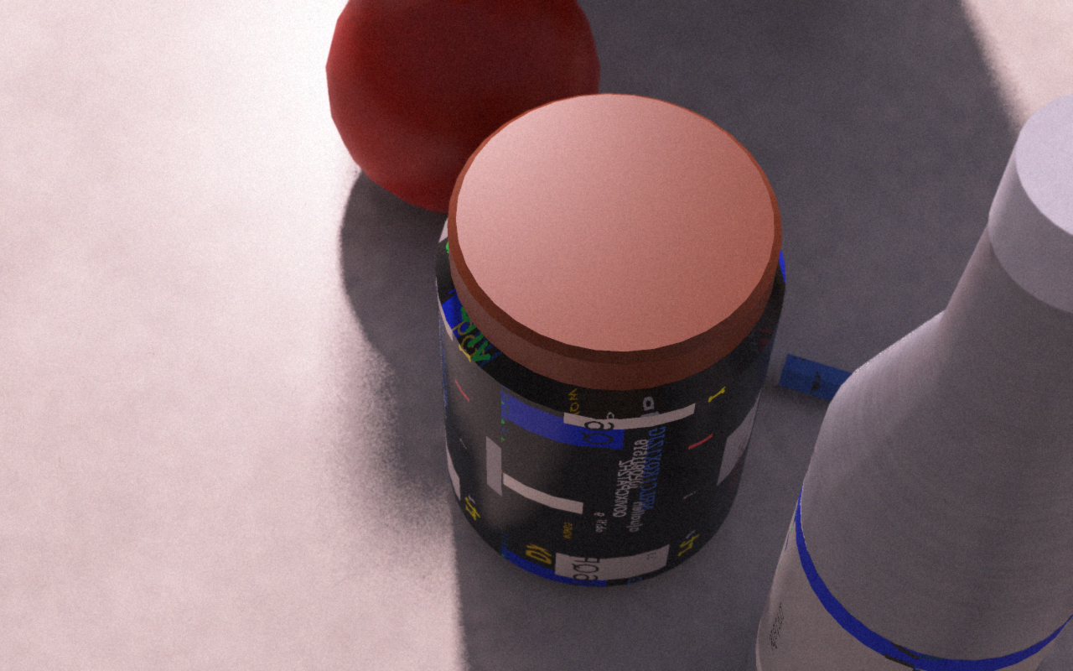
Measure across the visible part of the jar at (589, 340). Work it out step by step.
True size ≈ 7.9 cm
Edges: (440, 350), (776, 329)
Size in the image = sqrt((776 - 440)^2 + (350 - 329)^2) = 337 px
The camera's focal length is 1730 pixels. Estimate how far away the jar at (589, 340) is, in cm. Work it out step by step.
Distance from the camera = focal length * true size / size in the image = 1730 * 7.9 / 337 = 40.6 cm
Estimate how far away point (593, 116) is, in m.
0.41
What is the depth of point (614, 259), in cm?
38.4
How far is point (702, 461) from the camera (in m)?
0.42
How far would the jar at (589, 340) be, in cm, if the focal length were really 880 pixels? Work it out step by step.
Distance from the camera = focal length * true size / size in the image = 880 * 7.9 / 337 = 20.6 cm
